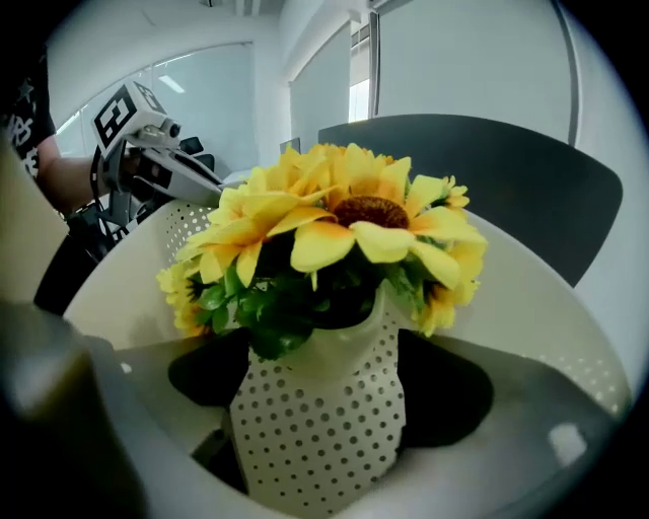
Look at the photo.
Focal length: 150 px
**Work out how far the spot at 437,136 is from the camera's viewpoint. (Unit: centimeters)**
16.5 centimeters

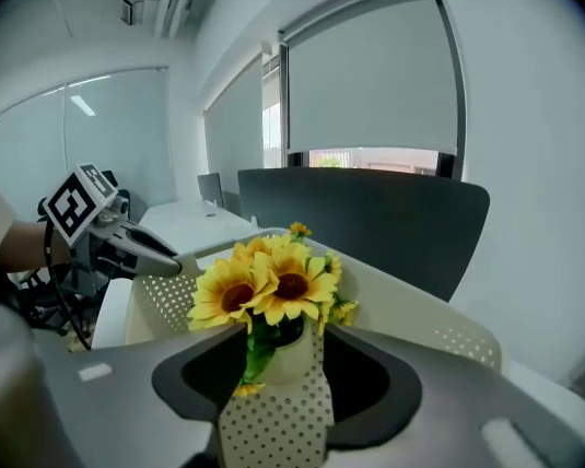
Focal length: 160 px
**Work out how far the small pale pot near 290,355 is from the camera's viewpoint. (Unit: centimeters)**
15.3 centimeters

